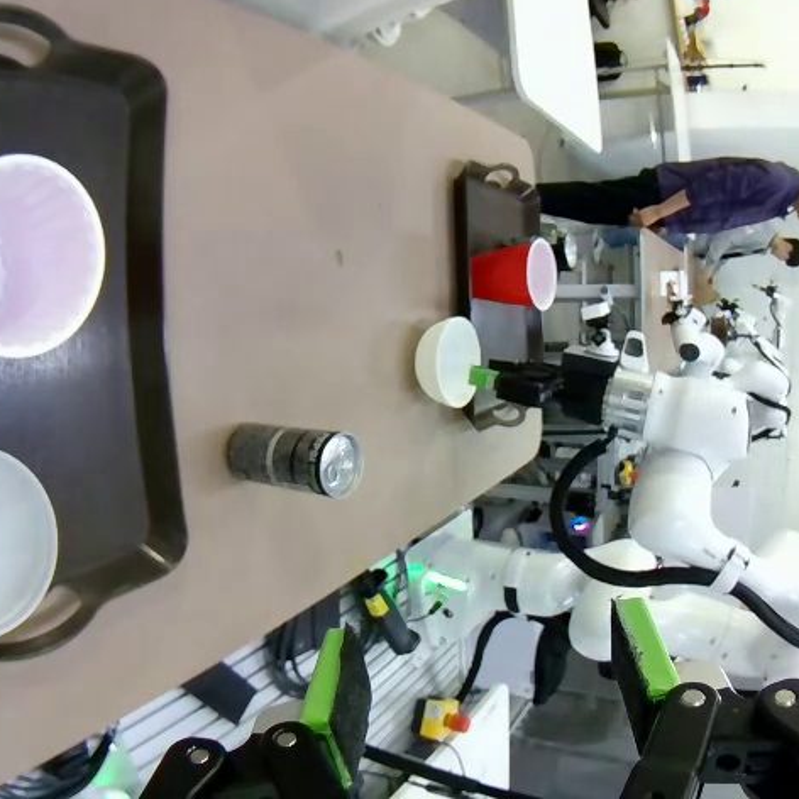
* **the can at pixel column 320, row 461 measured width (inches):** 2.0
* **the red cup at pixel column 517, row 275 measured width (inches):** 3.6
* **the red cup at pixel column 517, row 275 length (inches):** 5.6
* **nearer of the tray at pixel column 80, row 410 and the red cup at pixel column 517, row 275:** tray
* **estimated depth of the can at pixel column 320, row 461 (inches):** 19.7
